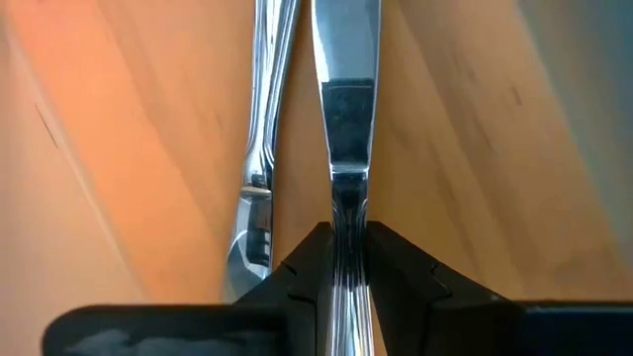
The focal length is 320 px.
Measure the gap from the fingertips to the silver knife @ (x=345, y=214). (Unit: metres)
Approximately 0.01 m

